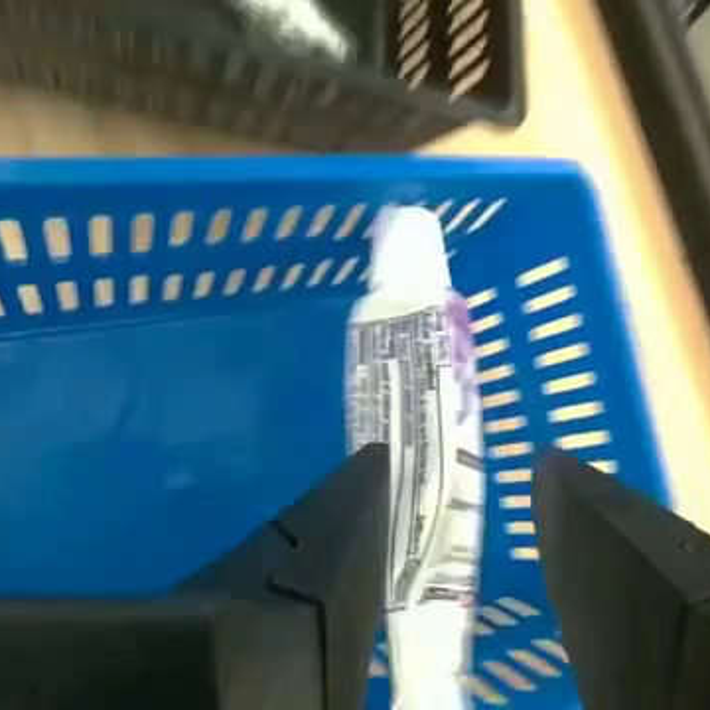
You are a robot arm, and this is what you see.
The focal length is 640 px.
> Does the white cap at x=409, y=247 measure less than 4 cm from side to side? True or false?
True
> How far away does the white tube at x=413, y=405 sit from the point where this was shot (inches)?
Approximately 4.6 in
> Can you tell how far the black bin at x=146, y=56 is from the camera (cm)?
Approximately 13.1 cm
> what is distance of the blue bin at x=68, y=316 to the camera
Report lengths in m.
Approximately 0.136 m
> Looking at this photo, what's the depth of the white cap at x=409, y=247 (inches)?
Approximately 5.0 in
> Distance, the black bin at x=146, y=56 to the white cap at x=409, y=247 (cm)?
Approximately 6.7 cm
